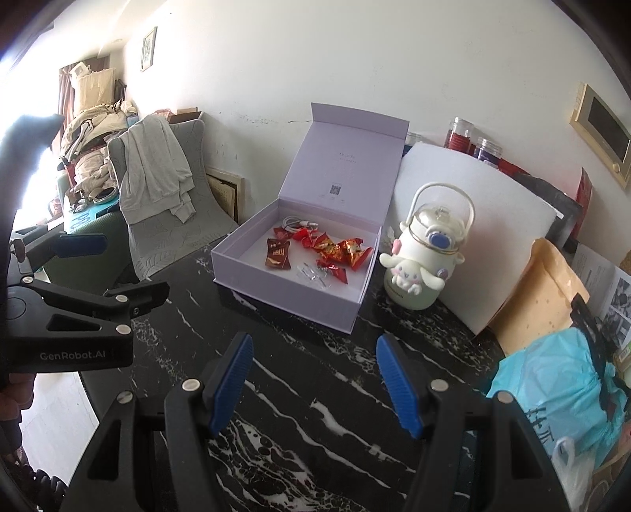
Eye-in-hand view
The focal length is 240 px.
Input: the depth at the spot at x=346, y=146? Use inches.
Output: 19.0 in from the camera.
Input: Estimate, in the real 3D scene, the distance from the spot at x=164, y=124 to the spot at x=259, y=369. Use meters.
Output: Looks like 1.017 m.
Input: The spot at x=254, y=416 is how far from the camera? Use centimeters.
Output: Roughly 22.1 cm from the viewpoint.
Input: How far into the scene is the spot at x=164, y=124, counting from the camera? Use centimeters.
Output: Approximately 71.6 cm.
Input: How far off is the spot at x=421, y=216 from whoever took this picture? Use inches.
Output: 12.0 in or so.
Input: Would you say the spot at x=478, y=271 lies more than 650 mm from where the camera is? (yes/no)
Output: no
